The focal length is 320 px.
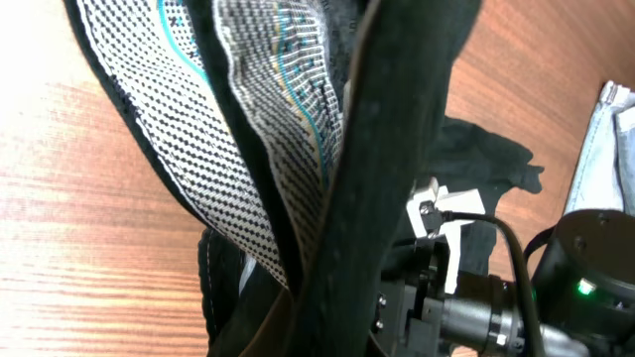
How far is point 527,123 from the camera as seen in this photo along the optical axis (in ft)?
1.43

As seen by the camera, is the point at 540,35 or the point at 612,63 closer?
the point at 540,35

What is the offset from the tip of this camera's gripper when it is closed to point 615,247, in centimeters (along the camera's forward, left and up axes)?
(7.6, -16.1, -0.3)

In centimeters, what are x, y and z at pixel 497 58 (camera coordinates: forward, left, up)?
(39.1, -21.9, 14.9)

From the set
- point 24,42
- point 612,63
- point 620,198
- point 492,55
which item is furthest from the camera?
point 620,198

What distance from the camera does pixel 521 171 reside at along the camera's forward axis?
440 mm

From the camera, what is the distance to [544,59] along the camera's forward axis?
434mm

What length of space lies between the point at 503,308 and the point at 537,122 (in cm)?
32.8

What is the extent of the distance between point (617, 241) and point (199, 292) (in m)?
0.28

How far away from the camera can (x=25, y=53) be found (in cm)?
19.4

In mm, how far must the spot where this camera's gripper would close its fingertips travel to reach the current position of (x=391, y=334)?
176

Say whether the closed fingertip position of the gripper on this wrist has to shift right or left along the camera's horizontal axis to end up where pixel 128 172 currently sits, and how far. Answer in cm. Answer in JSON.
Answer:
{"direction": "left", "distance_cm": 13.5}

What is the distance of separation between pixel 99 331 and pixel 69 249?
66mm

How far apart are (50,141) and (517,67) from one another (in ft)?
1.61

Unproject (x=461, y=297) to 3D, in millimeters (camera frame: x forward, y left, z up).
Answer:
(238, -106, -87)

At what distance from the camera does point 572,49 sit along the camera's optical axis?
462 millimetres

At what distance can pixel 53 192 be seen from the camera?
0.21 m

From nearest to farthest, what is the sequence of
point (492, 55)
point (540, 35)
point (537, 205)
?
point (492, 55)
point (540, 35)
point (537, 205)

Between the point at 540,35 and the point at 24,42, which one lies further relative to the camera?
the point at 540,35

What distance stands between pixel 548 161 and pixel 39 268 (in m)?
0.59

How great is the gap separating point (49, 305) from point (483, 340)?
1.001 feet

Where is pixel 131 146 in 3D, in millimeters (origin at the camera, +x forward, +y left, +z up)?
(226, 132, 24)

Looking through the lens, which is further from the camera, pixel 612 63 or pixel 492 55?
pixel 612 63

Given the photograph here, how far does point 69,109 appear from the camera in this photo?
0.21 meters

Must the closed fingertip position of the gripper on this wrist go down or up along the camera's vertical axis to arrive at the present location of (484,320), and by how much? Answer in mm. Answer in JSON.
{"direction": "down", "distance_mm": 68}

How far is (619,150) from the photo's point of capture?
549mm

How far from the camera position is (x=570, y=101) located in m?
0.48
